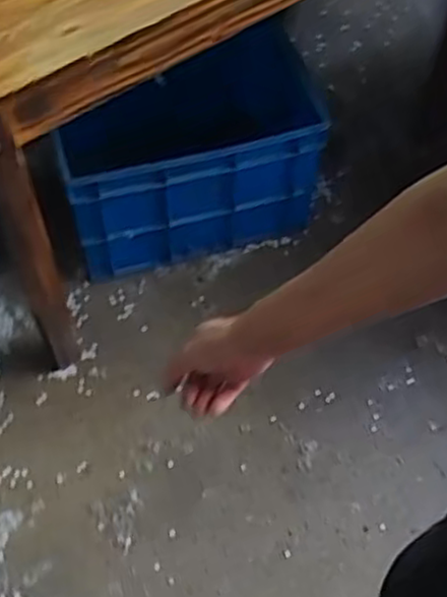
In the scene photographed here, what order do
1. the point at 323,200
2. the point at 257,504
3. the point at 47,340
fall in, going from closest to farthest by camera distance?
the point at 257,504
the point at 47,340
the point at 323,200

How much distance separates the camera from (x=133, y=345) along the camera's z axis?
1595 millimetres

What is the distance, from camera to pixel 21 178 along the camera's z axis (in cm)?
108.0

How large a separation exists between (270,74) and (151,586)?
1400mm

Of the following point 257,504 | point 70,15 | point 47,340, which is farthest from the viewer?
point 47,340

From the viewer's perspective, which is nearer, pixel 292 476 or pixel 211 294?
pixel 292 476

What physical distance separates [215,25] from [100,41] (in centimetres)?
21.7

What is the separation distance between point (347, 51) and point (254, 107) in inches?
13.59

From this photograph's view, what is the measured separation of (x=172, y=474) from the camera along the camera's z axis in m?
1.420

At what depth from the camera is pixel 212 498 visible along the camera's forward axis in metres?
1.400

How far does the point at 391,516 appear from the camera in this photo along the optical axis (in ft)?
4.568

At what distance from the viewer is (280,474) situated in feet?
4.744

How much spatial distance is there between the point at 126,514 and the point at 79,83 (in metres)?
0.785

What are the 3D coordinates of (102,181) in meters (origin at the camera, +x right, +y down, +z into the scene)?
(-0.230, -0.221, 1.419)

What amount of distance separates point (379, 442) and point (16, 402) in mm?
735

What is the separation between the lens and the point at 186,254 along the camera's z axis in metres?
1.690

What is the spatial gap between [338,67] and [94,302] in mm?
1095

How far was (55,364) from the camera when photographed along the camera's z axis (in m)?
1.560

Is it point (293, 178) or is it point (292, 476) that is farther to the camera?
point (293, 178)

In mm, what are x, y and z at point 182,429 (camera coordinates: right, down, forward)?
(-80, 255, 1453)

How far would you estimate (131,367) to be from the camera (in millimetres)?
1557

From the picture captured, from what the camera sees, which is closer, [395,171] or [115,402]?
[115,402]

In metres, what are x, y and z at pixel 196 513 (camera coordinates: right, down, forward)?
(-0.050, 0.400, 1.387)
